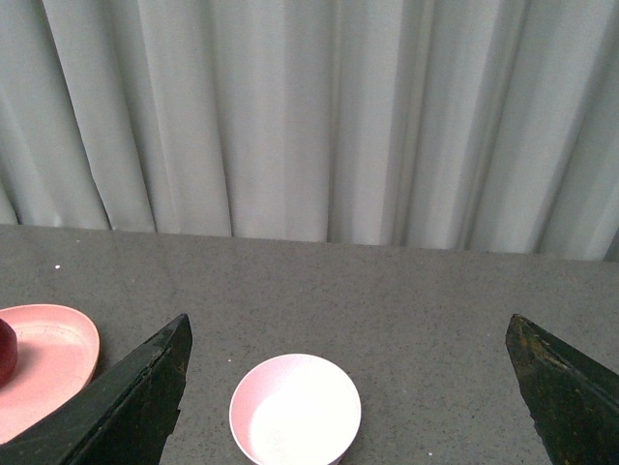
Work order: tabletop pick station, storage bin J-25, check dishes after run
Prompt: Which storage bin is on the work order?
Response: J-25

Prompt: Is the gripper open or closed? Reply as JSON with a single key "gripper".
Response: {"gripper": "open"}

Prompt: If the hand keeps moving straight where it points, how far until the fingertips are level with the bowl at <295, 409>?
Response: Close to 18.6 cm.

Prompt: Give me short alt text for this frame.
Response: Pink dishes on a dark grey table

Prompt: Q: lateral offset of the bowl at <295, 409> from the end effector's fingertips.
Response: 2.4 cm to the left, approximately.

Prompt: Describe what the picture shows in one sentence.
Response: Two black gripper fingers reach over a dark grey tabletop with a pale pink bowl in the middle and a pink dish holding a dark red round object at the left, in front of a grey curtain.

